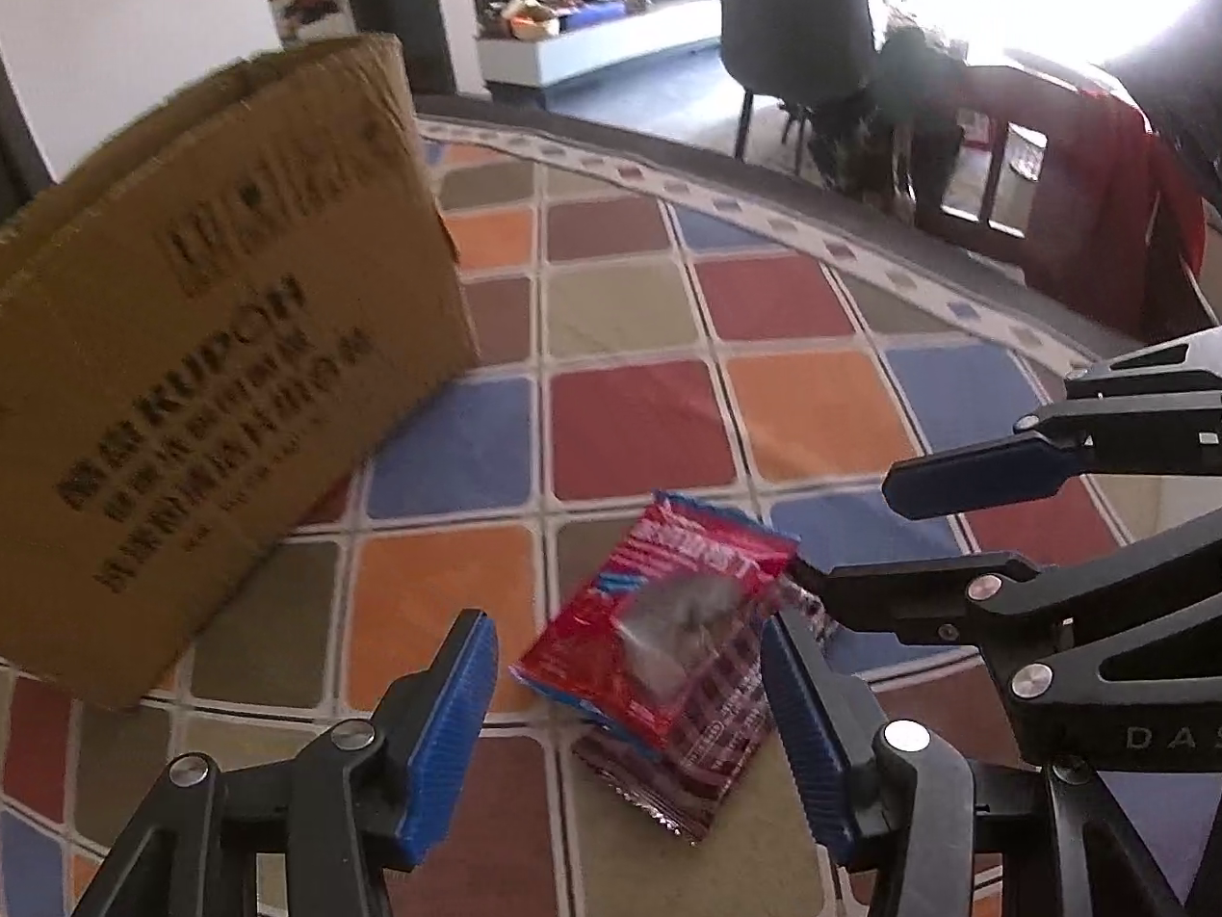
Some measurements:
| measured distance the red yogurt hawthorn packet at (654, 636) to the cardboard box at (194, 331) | 16 centimeters |
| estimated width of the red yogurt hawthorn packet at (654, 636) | 6 centimeters |
